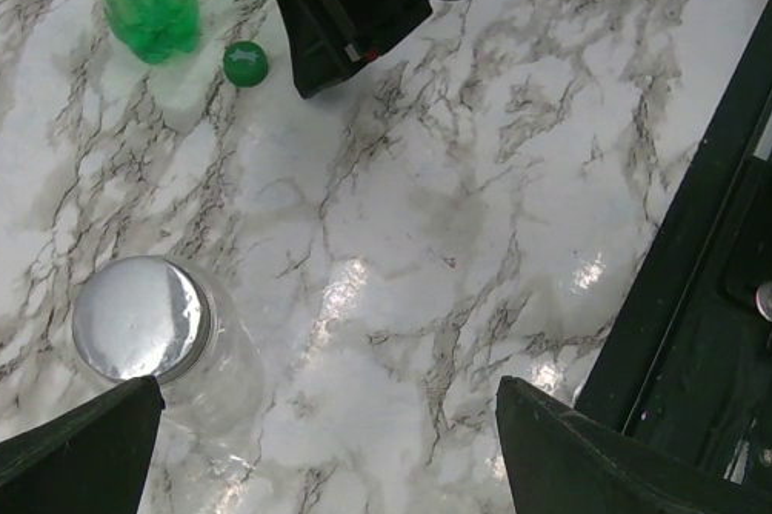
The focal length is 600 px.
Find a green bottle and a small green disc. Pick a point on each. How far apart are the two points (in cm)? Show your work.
Green bottle: pixel (151, 0), depth ≈ 36.9 cm
Small green disc: pixel (246, 63), depth ≈ 40.4 cm
Offset across the image ≈ 5.9 cm
Depth offset = 40.4 - 36.9 = 3.5 cm
Distance = √(offset across the image² + depth offset²) = √(5.9² + 3.5²) = 6.9 cm
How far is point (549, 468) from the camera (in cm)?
11.0
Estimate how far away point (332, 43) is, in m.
0.32
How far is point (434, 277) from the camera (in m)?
0.38
